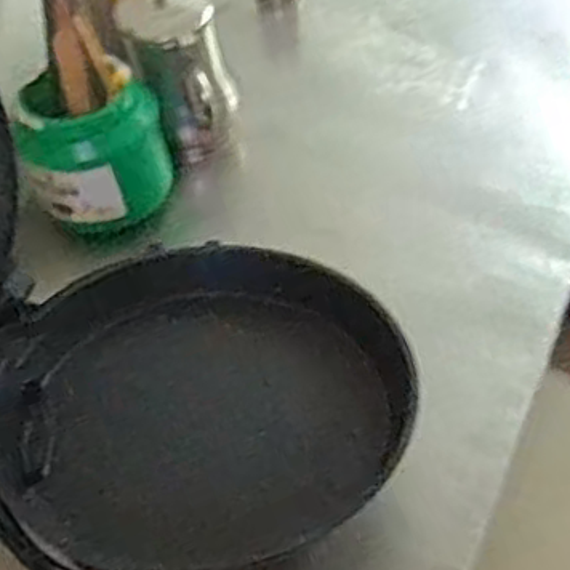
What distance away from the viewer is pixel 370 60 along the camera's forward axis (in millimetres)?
1191

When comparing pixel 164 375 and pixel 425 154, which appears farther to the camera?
pixel 425 154

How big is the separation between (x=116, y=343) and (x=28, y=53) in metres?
0.38

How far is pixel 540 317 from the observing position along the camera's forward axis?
89.6cm

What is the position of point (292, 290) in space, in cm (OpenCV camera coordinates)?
(0.7, 0.6, 76.2)

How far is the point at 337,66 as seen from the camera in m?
1.21

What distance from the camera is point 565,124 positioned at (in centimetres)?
106.5

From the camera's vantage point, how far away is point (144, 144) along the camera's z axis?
97.3cm

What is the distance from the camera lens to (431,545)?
2.410ft

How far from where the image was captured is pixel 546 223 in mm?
974

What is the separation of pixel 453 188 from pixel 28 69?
46.5 centimetres

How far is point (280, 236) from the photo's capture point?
1.01m

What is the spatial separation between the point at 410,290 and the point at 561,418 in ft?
3.33

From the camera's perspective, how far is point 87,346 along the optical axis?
0.73 metres

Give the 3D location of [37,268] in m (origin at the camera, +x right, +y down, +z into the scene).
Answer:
(-0.234, -0.014, 0.885)

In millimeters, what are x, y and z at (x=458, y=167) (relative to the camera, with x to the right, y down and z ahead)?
(200, -132, 1042)

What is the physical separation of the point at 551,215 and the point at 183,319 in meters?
0.45

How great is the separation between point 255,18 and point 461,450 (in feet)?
2.53

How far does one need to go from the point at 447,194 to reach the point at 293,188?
0.18 meters
